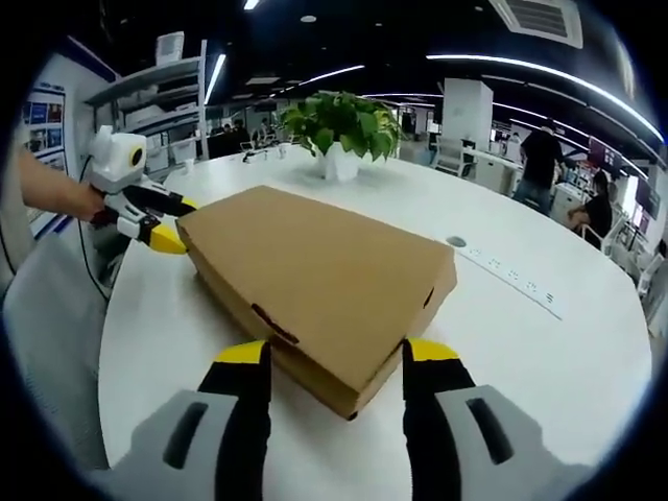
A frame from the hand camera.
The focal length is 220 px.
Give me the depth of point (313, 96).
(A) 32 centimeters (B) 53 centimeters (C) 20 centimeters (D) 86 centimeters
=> B
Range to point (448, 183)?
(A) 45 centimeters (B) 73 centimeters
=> B
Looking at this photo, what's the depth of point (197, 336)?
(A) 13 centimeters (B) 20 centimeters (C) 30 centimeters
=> B
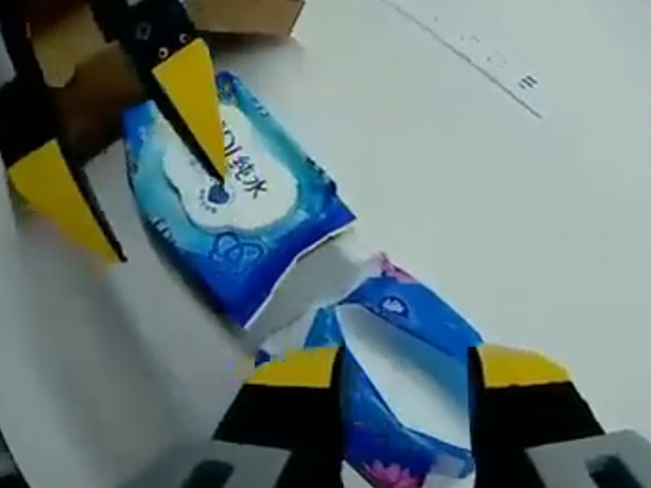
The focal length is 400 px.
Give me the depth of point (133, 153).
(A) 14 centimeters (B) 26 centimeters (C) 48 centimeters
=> B
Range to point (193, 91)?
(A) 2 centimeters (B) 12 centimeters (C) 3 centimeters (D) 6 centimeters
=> B
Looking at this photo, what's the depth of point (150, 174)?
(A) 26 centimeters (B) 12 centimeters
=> A
